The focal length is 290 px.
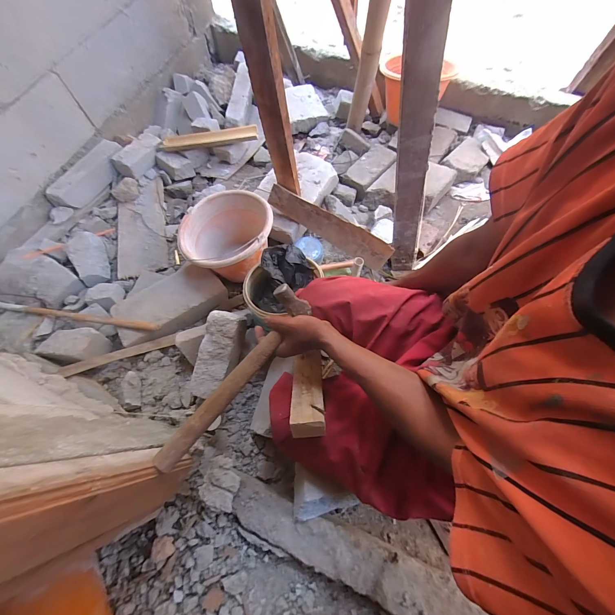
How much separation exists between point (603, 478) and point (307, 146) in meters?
1.218

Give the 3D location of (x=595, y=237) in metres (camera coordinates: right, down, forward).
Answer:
(0.193, -0.047, 0.197)

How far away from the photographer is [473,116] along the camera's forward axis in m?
1.112

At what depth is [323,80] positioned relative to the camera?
123.8 cm

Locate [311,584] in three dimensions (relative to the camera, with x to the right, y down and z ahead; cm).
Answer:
(0.8, 54.2, 57.5)

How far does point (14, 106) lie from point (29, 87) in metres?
0.065

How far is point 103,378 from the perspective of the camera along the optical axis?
76.3 cm

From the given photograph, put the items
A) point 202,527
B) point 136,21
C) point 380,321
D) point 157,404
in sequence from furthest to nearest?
point 136,21 → point 157,404 → point 202,527 → point 380,321

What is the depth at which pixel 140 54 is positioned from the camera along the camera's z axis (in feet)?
3.335

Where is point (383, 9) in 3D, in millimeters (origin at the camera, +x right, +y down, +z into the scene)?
(202, -796, 786)

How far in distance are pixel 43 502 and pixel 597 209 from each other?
478 mm

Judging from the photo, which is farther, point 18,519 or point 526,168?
point 526,168

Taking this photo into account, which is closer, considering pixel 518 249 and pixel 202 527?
pixel 518 249

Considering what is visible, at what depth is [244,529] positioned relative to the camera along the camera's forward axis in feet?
1.914

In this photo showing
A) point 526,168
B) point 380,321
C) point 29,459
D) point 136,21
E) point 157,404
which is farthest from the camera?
point 136,21

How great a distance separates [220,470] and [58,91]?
3.661ft

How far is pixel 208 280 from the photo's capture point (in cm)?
81.2

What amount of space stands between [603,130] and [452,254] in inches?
11.04

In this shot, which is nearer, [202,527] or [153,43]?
[202,527]

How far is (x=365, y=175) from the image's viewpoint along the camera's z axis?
1014 millimetres

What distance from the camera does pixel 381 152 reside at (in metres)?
1.064

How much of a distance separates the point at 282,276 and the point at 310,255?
0.686 feet

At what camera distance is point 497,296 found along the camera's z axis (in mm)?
293
